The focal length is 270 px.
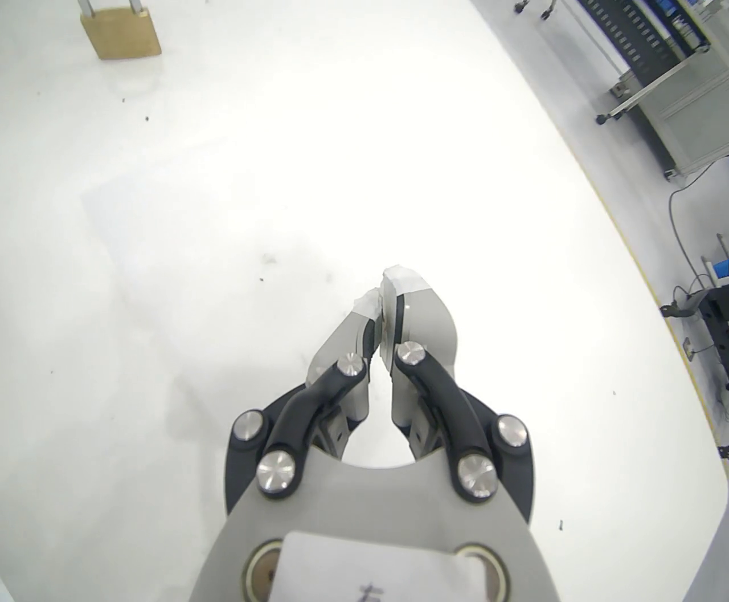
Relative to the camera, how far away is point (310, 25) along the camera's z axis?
248mm

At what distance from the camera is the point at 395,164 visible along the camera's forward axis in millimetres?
238

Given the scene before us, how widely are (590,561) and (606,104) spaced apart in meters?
3.131

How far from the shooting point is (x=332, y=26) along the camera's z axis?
0.257m

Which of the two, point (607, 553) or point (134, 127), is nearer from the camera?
point (134, 127)

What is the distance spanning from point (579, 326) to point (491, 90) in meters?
0.286

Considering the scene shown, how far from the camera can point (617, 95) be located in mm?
2230

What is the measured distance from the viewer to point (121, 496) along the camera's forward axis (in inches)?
5.25

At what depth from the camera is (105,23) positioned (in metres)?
0.157

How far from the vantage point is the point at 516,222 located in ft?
0.893

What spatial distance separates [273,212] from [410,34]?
0.924 ft

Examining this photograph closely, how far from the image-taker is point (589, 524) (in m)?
0.224

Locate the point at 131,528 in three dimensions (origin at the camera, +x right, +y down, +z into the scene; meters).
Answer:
(-0.128, 0.126, 0.132)

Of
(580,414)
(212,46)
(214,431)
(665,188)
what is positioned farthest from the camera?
(665,188)

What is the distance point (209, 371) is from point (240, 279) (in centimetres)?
5.9

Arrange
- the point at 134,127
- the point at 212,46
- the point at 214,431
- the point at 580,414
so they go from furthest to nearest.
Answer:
the point at 580,414, the point at 212,46, the point at 134,127, the point at 214,431

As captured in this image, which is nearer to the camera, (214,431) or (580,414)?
(214,431)

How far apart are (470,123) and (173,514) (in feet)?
1.309

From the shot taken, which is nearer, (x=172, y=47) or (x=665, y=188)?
(x=172, y=47)

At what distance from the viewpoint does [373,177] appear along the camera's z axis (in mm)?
227

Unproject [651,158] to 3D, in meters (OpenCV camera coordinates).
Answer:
(2.402, -1.156, 2.149)

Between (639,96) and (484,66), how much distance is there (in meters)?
2.427

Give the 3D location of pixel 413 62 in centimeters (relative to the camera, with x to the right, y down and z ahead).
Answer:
(4.9, -24.9, 28.2)
